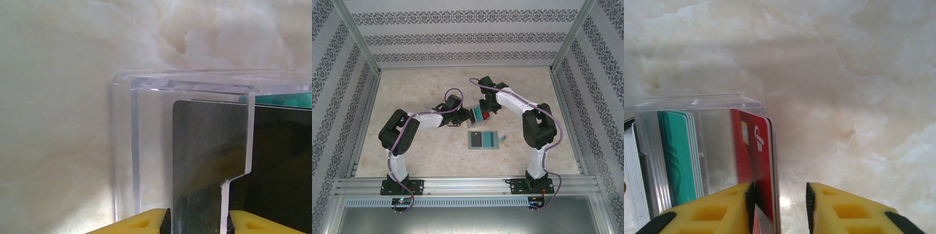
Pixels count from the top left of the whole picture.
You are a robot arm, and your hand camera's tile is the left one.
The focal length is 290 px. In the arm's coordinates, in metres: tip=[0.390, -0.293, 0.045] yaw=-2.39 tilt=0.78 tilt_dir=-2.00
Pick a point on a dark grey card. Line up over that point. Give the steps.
Dark grey card: at (288, 182)
Going straight down, the gripper lands at: (197, 223)
Error right in the picture ~ 0.023 m
Error up in the picture ~ 0.014 m
Picture right, in the arm's axes = (cos(yaw), sin(yaw)) = (cos(-2.39), sin(-2.39)) = (-0.731, -0.683)
Picture up, in the arm's axes = (-sin(yaw), cos(yaw)) = (0.683, -0.731)
Move = error right * picture right + error up * picture up = 0.023 * (-0.731, -0.683) + 0.014 * (0.683, -0.731) = (-0.007, -0.026) m
Goal = tip + move = (0.390, -0.293) + (-0.007, -0.026) = (0.383, -0.319) m
Distance to move = sqrt((-0.007)**2 + (-0.026)**2) = 0.027 m
Lined up to begin with (within 0.02 m)? 0.027 >= 0.02, so no
